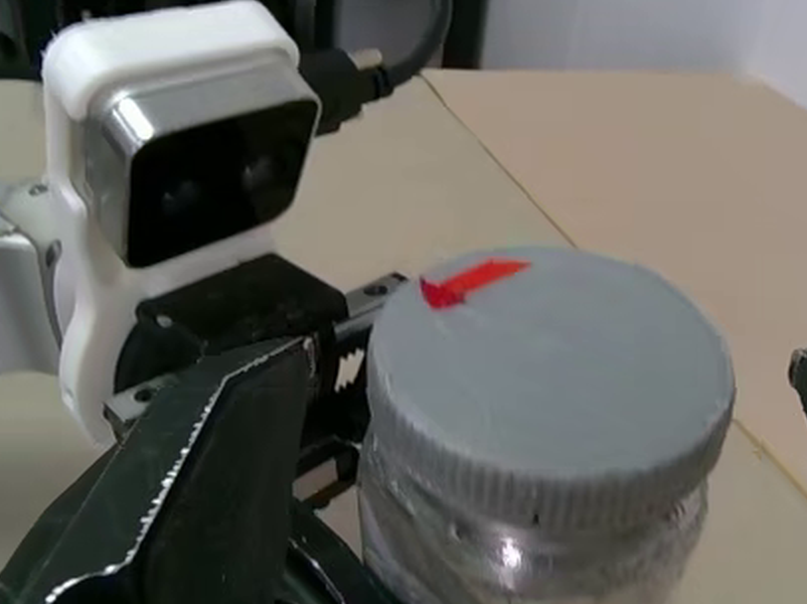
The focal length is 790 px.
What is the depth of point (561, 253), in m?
0.121
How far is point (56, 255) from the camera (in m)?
0.208
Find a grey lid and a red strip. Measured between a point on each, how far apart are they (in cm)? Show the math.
Grey lid: at (561, 400), depth ≈ 9.3 cm
Red strip: at (448, 293), depth ≈ 10.8 cm
Difference across the image ≈ 1.9 cm
Depth difference = 10.8 - 9.3 = 1.5 cm
Straight-line distance = √(difference across the image² + depth difference²) = √(1.9² + 1.5²) = 2.4 cm
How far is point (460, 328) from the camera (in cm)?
10.1
